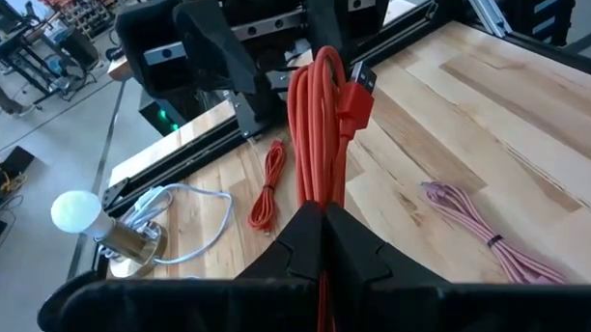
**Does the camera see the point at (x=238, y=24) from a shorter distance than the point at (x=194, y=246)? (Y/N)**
Y.

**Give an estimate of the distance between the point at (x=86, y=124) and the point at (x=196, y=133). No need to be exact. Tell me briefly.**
Approximately 395 cm.

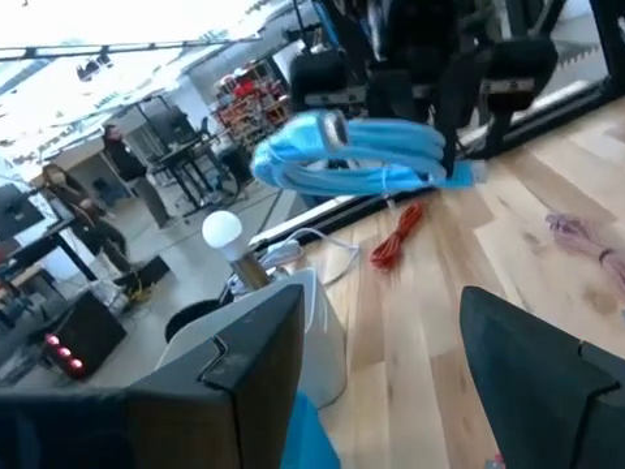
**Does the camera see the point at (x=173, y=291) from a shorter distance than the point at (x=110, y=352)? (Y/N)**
N.

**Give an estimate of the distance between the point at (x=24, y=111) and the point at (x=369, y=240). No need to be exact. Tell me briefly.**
Approximately 544 cm.

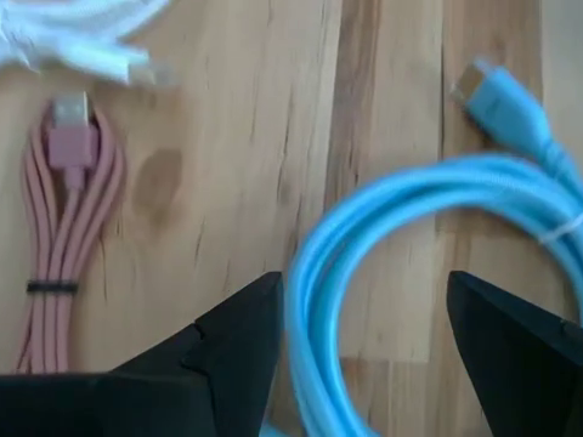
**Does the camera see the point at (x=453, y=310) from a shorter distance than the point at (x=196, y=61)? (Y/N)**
Y.

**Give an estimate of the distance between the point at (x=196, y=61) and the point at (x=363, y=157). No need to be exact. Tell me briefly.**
Approximately 8 cm.

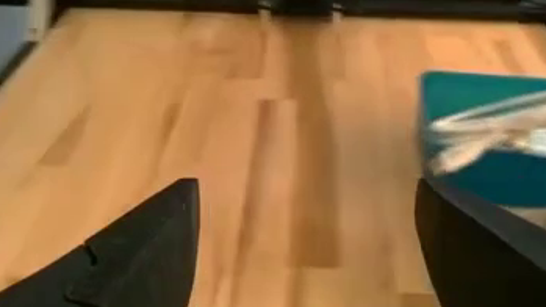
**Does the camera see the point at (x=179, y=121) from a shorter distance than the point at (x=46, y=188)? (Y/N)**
N.

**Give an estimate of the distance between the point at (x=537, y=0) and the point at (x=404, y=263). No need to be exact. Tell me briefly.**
Approximately 54 cm.

